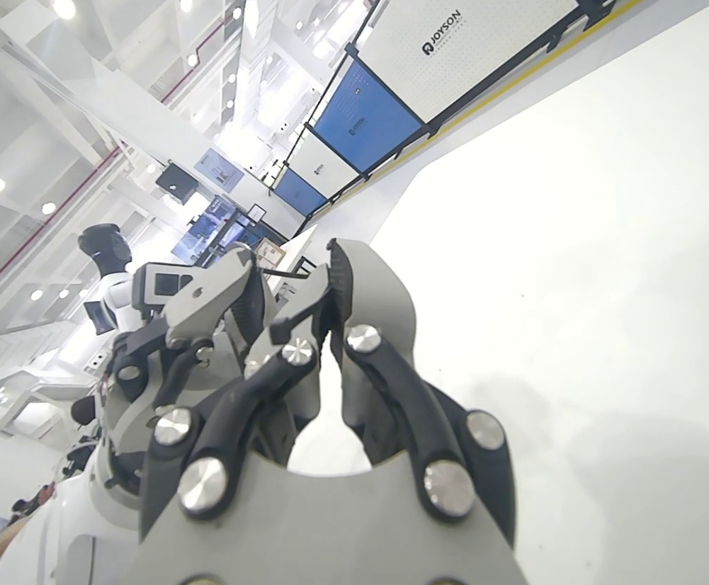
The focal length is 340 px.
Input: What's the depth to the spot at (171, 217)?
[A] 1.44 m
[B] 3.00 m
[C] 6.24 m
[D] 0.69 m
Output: [C] 6.24 m
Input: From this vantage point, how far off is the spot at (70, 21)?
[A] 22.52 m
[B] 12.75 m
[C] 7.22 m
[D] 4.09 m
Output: [D] 4.09 m
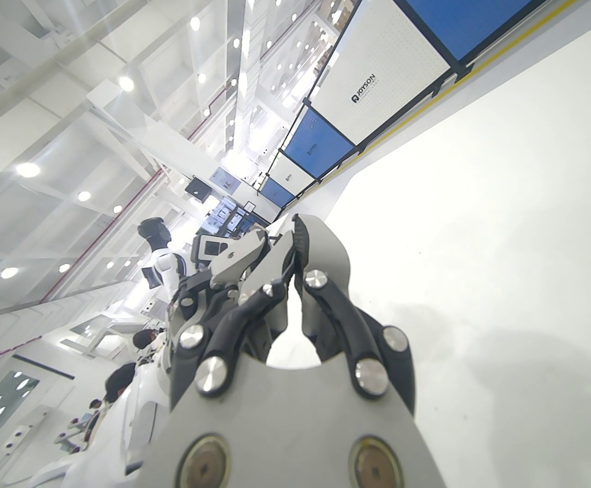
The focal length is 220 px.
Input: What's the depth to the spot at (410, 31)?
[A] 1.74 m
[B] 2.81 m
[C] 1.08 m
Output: [A] 1.74 m
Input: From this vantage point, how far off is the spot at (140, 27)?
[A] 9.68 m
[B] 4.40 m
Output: [B] 4.40 m
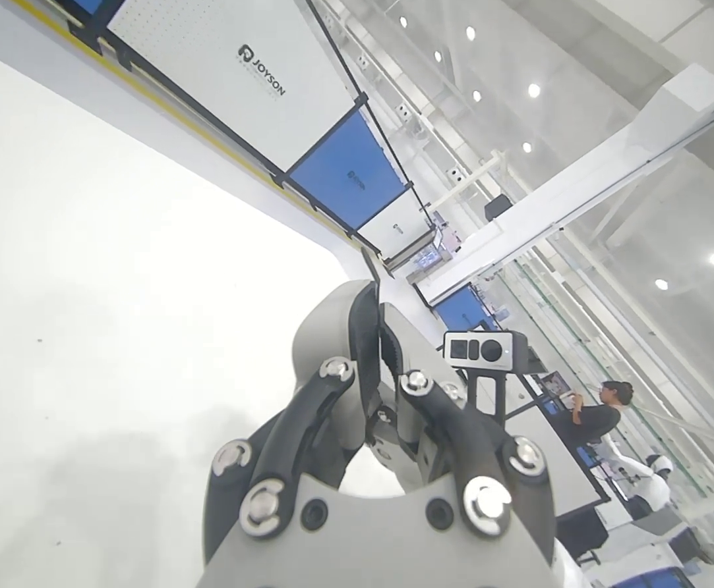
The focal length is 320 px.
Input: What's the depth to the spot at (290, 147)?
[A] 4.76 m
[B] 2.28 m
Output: [B] 2.28 m
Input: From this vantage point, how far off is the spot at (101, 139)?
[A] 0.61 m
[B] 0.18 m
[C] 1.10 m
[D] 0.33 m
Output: [D] 0.33 m
